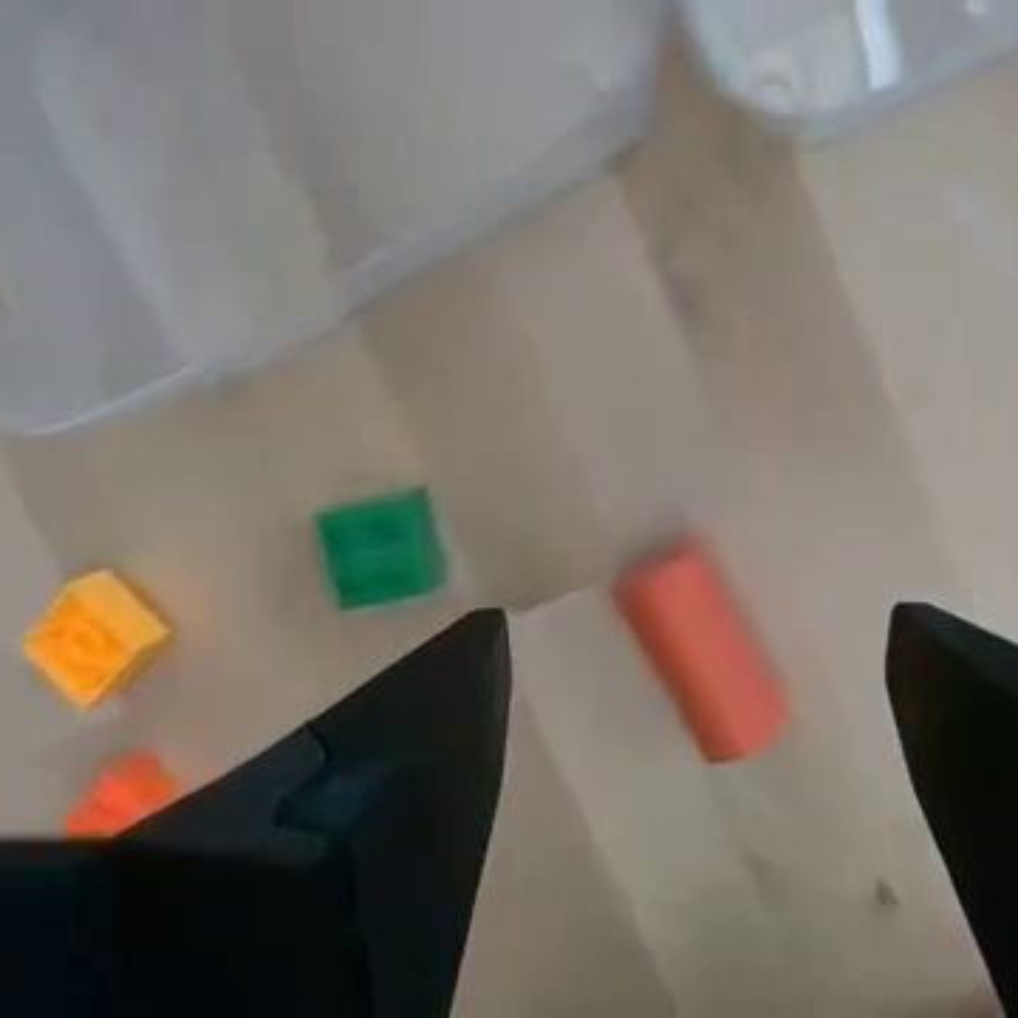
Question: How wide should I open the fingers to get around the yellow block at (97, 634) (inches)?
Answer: Approximately 1.6 inches.

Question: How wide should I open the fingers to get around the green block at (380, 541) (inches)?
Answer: Approximately 1.4 inches.

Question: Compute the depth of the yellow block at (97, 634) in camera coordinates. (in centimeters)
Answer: Approximately 30.2 centimeters.

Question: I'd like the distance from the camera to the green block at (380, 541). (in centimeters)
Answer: Approximately 28.1 centimeters.

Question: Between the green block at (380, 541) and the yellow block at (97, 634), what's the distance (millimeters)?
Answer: Approximately 106 millimeters.

